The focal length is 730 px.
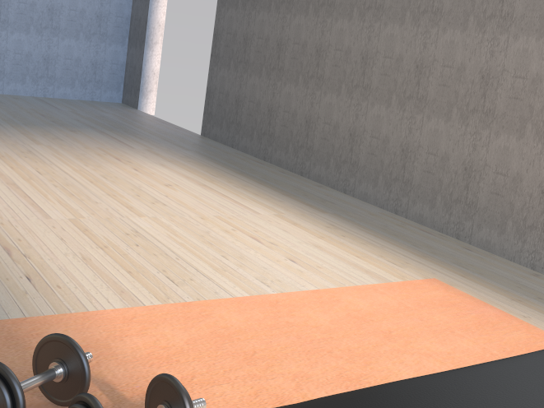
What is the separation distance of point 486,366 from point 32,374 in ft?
4.77

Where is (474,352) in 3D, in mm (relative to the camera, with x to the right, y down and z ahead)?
(676, 495, 2449)

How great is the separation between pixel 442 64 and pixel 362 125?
2.45 feet

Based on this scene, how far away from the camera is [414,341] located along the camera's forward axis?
2469mm

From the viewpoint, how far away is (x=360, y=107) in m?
4.64

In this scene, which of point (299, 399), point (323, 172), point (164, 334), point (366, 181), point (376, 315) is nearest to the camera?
point (299, 399)

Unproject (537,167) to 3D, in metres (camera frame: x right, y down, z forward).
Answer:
(1.30, -0.18, 3.54)

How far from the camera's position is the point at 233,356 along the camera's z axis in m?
2.17

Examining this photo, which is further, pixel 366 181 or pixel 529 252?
pixel 366 181

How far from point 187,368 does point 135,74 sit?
5995 mm

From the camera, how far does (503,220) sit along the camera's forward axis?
12.2ft

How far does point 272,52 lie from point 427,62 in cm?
165

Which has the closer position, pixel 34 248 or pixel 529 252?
pixel 34 248

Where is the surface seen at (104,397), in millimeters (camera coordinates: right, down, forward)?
(-415, 478, 1849)

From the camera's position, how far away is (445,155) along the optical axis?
4.03 meters

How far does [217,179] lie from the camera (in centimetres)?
465

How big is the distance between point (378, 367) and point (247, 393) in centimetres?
47

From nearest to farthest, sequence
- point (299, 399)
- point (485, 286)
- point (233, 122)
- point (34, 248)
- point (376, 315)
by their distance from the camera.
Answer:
point (299, 399) < point (376, 315) < point (34, 248) < point (485, 286) < point (233, 122)

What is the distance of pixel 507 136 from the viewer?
3679 millimetres

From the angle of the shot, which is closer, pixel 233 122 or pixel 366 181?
pixel 366 181

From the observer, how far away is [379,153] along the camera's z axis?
4487 millimetres

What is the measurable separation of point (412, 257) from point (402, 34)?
4.93 feet

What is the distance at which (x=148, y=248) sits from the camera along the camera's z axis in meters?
3.08
